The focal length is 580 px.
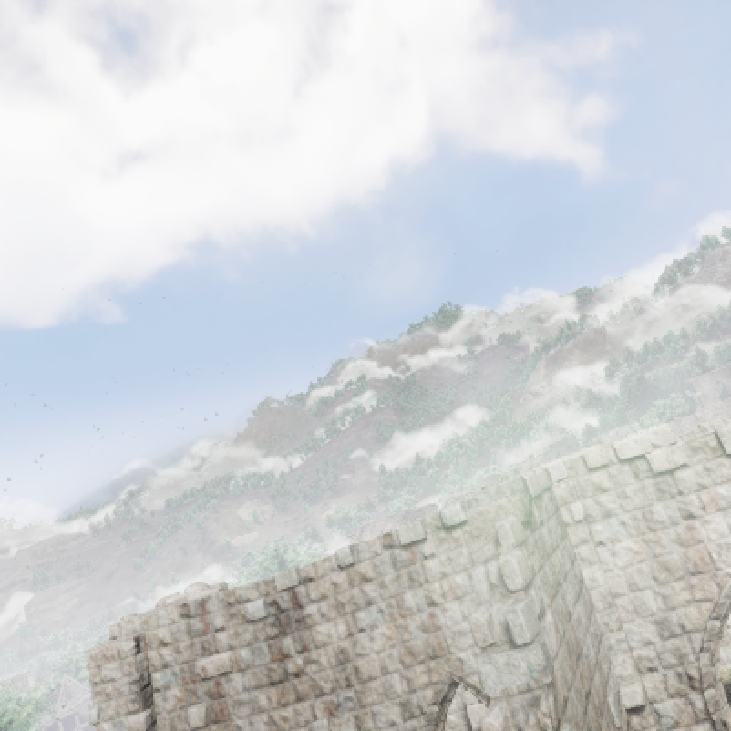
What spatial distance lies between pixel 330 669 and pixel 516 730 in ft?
22.9

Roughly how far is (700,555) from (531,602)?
15.4 feet

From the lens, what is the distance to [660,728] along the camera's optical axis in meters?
9.43

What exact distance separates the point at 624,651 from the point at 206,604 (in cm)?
865

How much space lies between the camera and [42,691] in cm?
3524

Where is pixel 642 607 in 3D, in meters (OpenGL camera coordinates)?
(4.79, -4.13, -9.75)

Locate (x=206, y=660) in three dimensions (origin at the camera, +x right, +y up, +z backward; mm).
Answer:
(-3178, -6146, -13259)

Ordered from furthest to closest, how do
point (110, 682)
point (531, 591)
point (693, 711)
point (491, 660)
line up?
point (110, 682)
point (693, 711)
point (531, 591)
point (491, 660)

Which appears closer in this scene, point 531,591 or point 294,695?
point 531,591

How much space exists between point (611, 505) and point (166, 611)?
9.89 metres

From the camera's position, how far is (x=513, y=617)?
6316 mm

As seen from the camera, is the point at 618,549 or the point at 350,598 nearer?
the point at 618,549

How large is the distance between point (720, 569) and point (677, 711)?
238 centimetres

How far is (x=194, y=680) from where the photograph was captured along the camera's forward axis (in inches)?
529

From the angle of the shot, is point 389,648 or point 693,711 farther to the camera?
point 389,648

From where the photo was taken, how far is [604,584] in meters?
9.84

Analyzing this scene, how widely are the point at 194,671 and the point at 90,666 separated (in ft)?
7.95

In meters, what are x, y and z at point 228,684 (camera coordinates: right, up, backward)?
(-2.69, -6.57, -13.08)

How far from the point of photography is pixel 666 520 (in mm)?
9764

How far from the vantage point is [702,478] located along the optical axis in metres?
9.59

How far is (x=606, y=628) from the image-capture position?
9.73m

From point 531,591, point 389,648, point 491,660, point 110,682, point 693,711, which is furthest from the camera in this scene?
point 110,682

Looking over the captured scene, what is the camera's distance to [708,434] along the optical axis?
9643 millimetres
